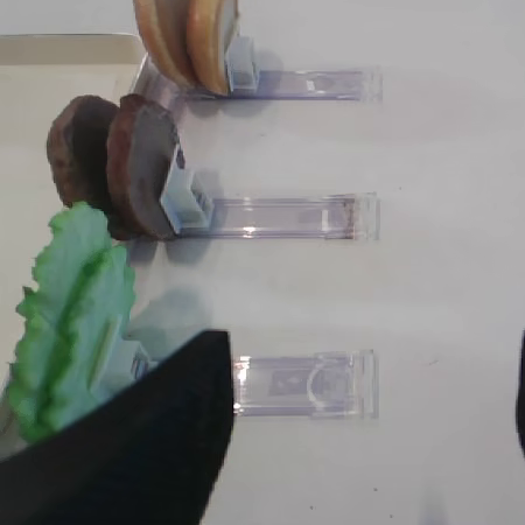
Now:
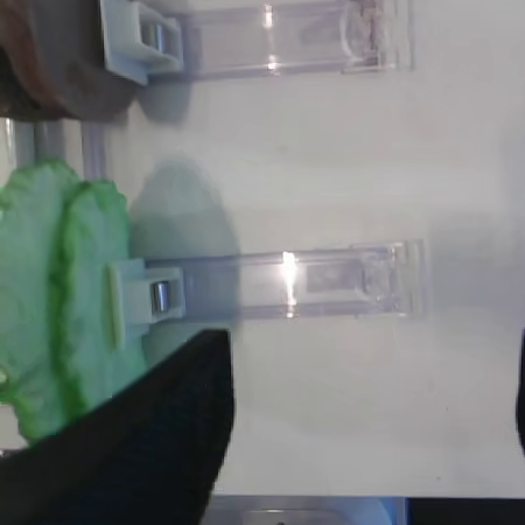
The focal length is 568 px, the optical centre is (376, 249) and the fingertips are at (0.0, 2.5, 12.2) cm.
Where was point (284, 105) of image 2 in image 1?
[278, 256]
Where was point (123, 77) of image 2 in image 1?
[166, 215]
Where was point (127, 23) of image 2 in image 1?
[184, 178]
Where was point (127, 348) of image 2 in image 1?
[98, 392]
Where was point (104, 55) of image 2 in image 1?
[161, 192]
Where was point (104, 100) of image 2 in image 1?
[152, 218]
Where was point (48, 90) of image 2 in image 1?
[125, 182]
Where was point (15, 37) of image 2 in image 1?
[119, 145]
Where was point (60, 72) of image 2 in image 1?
[135, 178]
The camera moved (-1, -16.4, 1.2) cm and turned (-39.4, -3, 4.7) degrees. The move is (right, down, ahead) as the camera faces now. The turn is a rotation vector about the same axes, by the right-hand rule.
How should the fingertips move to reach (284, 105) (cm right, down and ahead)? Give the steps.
In image 1: (278, 256)
Lens distortion: small
With the camera's turn undone = (278, 256) rotated by (39.4, 3, -4.7) degrees = (269, -193)
Disparity in y = -193 - 105 = -298 px
Pixels from centre = -193 - 249 = -442 px
Depth = (focal length × move down - pixels from centre × move ahead) / disparity = (568 × (-16.4) - (-442) × 1.2) / (-298) = (-9315.2 - (-530.4)) / (-298) = -8784.8 / (-298) = 29.5 cm
Right of the camera = (x - centre x) × depth / focal length = (284 - 376) × 29.5 / 568 = -4.8 cm
Down from the camera = (y - centre y) × depth / focal length = (105 - 249) × 29.5 / 568 = -7.5 cm
From the fingertips = (right, down, depth) - fingertips = (-4.8, -7.5, 29.5) - (0.0, 2.5, 12.2) = (-4.8, -10.0, 17.3) cm
Between the fingers? no
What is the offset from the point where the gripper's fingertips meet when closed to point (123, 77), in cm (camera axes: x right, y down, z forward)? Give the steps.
In image 1: (166, 215)
Lens distortion: small
With the camera's turn undone = (166, 215) rotated by (39.4, 3, -4.7) degrees = (113, -243)
Disparity in y = -243 - 77 = -320 px
Pixels from centre = -243 - 249 = -492 px
Depth = (focal length × move down - pixels from centre × move ahead) / disparity = (568 × (-16.4) - (-492) × 1.2) / (-320) = (-9315.2 - (-590.4)) / (-320) = -8724.8 / (-320) = 27.3 cm
Right of the camera = (x - centre x) × depth / focal length = (123 - 376) × 27.3 / 568 = -12.2 cm
Down from the camera = (y - centre y) × depth / focal length = (77 - 249) × 27.3 / 568 = -8.3 cm
From the fingertips = (right, down, depth) - fingertips = (-12.2, -8.3, 27.3) - (0.0, 2.5, 12.2) = (-12.2, -10.8, 15.1) cm
Between the fingers? no
